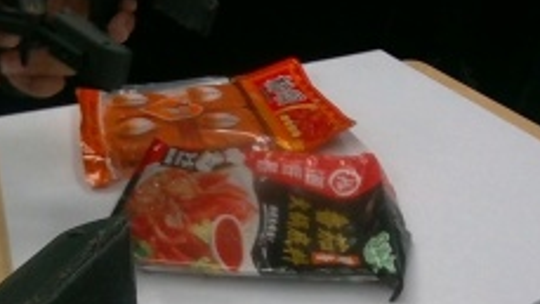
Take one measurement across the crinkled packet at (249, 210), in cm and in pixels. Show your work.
Physical size ≈ 21.2 cm
Opposite edges: (124, 196), (405, 228)
Size in pixels = √((405 - 124)² + (228 - 196)²) = 283 px
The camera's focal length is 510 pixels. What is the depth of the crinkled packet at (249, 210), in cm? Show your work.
Distance = focal length × physical size / size in pixels = 510 × 21.2 / 283 = 38.2 cm
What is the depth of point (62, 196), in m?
0.434
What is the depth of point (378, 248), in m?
0.351
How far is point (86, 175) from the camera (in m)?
0.443
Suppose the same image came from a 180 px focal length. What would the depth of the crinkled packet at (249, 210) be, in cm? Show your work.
Distance = focal length × physical size / size in pixels = 180 × 21.2 / 283 = 13.5 cm
